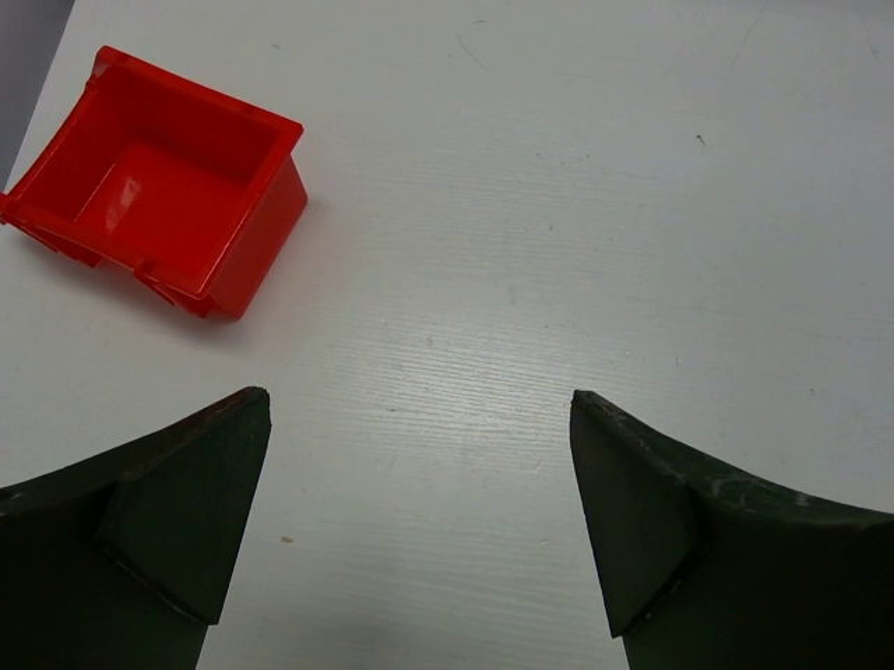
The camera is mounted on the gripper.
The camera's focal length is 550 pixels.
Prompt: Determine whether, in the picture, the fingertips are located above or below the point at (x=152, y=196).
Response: below

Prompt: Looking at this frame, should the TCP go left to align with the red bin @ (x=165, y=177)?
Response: yes

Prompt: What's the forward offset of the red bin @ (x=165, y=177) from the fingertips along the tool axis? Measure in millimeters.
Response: around 260 millimeters

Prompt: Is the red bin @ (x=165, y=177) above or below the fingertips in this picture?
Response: above

